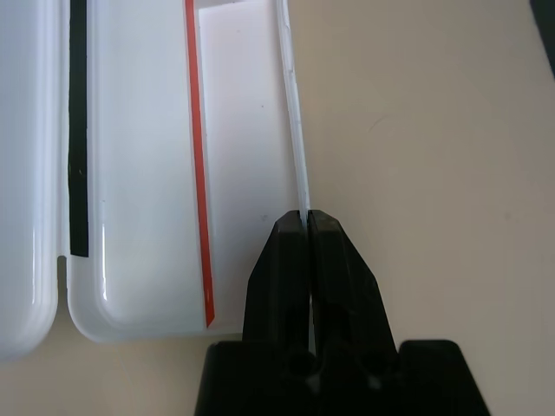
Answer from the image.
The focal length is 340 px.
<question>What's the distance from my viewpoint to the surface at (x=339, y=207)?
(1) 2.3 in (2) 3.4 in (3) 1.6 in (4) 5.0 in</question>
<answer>4</answer>
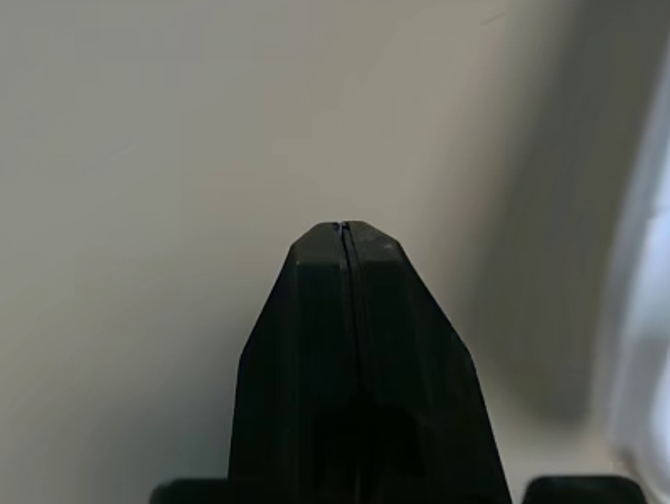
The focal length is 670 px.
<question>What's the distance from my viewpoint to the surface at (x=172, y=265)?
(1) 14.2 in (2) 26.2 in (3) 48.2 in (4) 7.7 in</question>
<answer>4</answer>
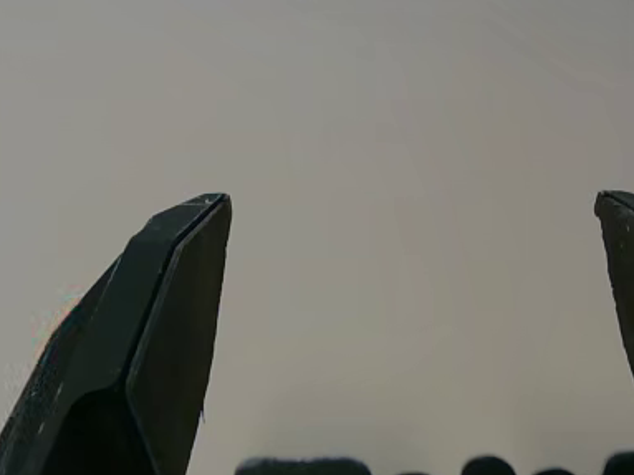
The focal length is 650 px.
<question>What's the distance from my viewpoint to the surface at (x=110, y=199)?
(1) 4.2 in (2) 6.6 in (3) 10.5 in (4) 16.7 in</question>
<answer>3</answer>
